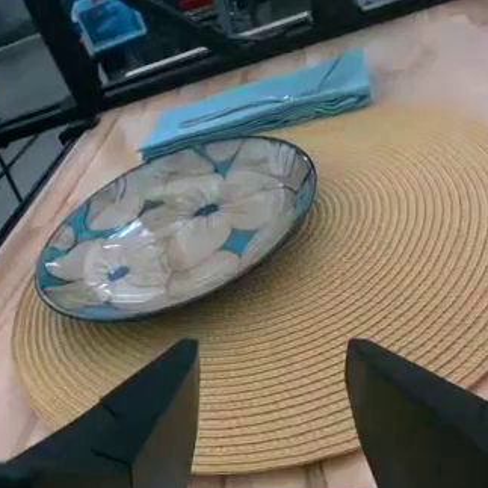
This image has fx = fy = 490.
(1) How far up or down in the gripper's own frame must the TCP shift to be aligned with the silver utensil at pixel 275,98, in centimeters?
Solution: You'd move 4.7 cm up.
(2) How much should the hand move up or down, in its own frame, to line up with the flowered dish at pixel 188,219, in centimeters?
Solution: It's 3.6 cm down in the gripper's frame.
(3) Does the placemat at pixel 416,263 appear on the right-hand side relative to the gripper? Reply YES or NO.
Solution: YES
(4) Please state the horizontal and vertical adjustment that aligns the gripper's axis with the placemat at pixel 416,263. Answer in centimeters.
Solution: It's 9.4 cm right and 3.4 cm down in the gripper's frame.
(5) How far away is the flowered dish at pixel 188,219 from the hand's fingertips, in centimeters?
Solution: I estimate 27.1 cm.
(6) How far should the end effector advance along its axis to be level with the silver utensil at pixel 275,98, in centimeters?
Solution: That'd be 41.5 cm.
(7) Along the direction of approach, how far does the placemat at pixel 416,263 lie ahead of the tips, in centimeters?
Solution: 15.9 cm forward.
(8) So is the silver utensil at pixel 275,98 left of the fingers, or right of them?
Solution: Should be right.
